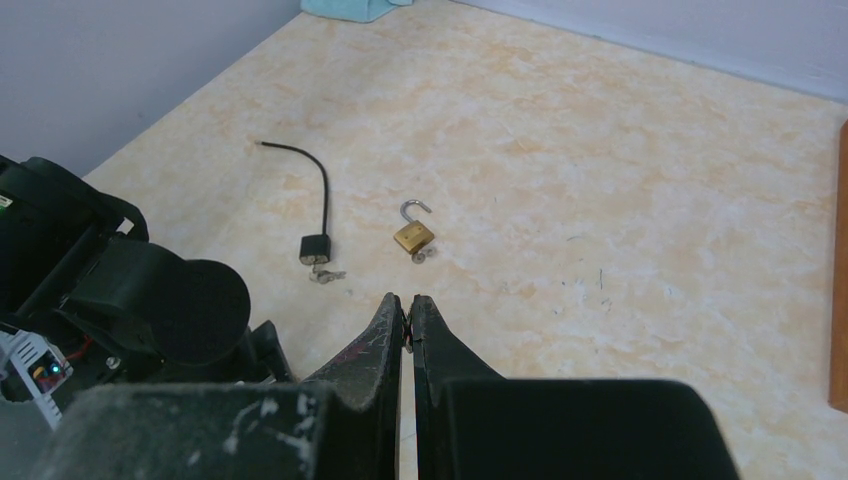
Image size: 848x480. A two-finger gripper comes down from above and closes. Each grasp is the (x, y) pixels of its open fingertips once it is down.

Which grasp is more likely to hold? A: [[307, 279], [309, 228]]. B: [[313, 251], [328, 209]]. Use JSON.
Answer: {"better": "A", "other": "finger_hits_object"}

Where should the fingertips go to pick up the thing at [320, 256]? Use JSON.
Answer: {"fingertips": [[296, 253], [340, 250]]}

